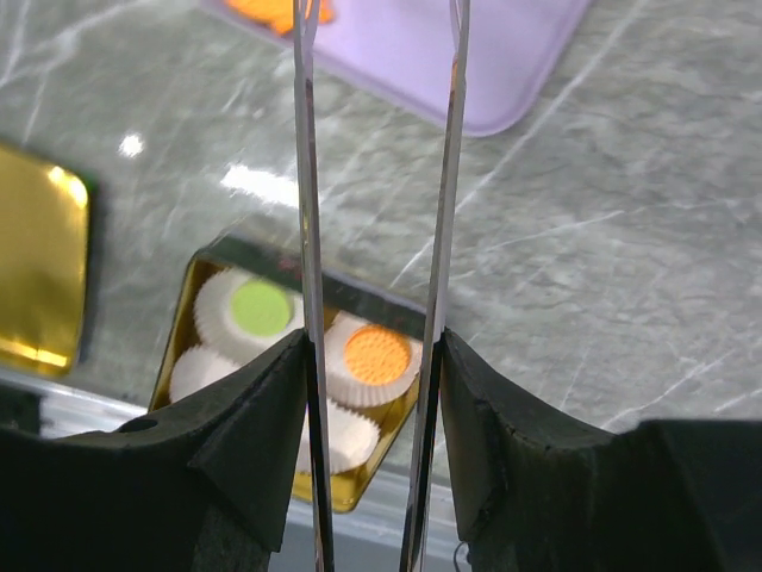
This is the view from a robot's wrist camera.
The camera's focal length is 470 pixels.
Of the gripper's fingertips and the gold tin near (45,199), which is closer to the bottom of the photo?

The gripper's fingertips are closer to the bottom edge than the gold tin near (45,199).

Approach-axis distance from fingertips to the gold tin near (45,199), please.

Approx. 6.6 inches.

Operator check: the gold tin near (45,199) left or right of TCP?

Easy: left.

